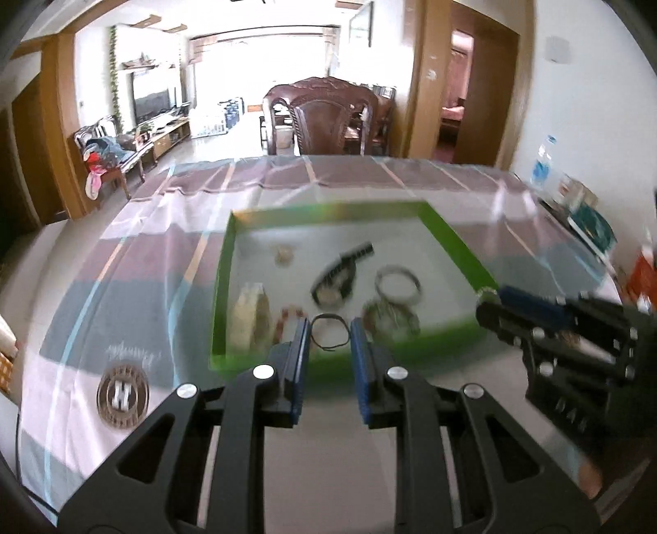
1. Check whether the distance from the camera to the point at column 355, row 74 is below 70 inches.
No.
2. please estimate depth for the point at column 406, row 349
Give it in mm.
Close to 194 millimetres.
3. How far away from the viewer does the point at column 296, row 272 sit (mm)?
324 millimetres, roughly.
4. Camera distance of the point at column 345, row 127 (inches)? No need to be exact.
Estimated at 35 inches.
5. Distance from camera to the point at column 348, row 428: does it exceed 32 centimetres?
No.
